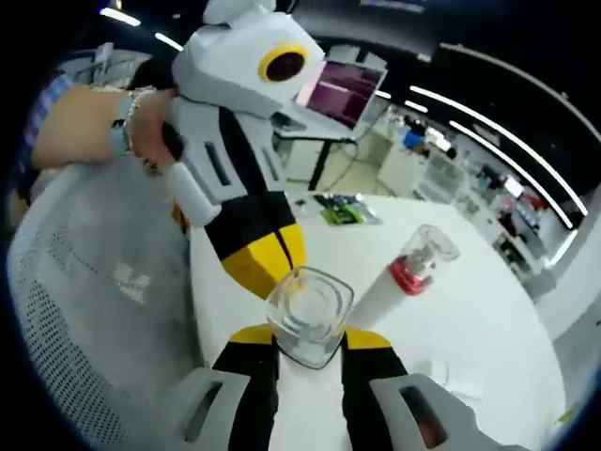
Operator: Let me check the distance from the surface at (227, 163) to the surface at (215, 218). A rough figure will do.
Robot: Somewhere around 30mm.
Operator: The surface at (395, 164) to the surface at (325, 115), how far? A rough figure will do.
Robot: ~2401mm
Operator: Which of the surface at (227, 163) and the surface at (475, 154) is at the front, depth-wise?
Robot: The surface at (227, 163), it seems.
